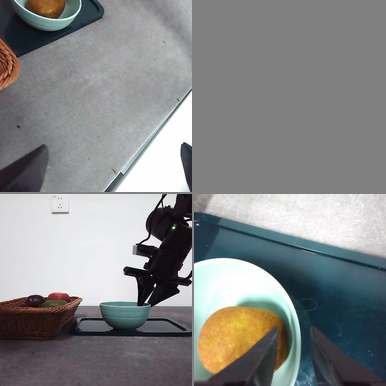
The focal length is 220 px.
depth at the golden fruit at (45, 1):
15.0 inches.
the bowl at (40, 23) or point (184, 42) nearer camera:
The bowl at (40, 23).
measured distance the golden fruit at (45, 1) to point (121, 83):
7.7 inches.
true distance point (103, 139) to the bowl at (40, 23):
8.7 inches.
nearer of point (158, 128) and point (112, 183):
Point (112, 183).
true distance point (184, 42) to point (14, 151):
18.9 inches.
